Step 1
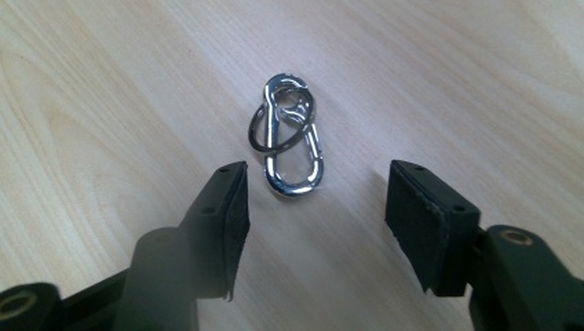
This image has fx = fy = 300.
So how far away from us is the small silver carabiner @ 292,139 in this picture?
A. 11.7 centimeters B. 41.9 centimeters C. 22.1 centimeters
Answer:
A
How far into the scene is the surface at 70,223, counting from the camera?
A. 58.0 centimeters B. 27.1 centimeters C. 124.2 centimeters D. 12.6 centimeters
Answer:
D
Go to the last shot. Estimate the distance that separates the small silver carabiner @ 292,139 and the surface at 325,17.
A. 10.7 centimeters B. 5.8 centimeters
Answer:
B
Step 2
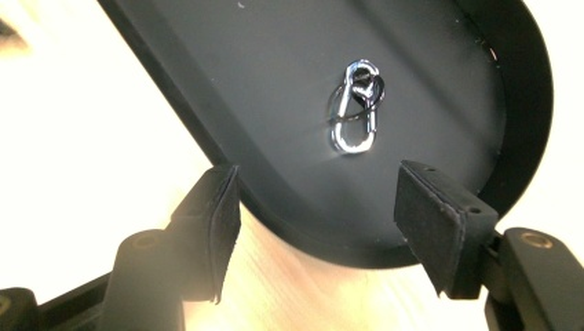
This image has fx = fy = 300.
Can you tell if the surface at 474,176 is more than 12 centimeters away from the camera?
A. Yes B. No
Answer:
A
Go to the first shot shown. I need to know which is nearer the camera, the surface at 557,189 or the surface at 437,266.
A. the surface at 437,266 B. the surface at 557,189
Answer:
A
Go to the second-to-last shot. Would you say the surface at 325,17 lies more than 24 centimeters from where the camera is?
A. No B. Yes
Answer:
A
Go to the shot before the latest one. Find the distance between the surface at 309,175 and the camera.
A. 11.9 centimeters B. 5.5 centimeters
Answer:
A
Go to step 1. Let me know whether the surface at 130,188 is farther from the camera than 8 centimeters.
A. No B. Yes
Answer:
B
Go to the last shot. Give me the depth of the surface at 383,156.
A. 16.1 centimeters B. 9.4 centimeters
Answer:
A
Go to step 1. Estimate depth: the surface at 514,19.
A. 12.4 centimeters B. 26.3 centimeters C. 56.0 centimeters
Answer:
A
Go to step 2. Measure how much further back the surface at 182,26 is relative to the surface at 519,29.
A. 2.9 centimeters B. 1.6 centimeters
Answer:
A
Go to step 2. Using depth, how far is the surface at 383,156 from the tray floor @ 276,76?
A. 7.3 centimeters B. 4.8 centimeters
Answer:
A
